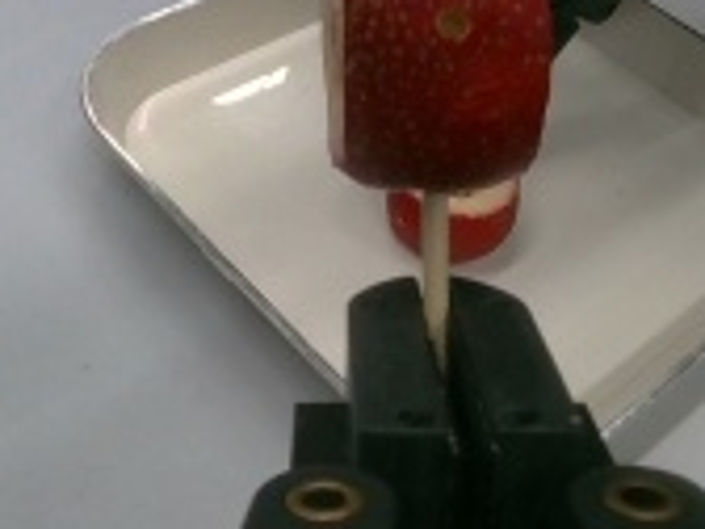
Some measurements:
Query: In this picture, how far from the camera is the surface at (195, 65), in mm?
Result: 243 millimetres
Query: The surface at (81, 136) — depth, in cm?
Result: 22.9 centimetres
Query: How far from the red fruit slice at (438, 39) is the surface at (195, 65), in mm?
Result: 167 millimetres
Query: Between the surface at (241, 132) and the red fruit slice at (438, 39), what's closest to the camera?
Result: the red fruit slice at (438, 39)
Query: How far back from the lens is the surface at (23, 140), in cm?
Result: 22.6 centimetres
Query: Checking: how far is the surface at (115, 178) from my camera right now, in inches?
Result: 8.7 inches
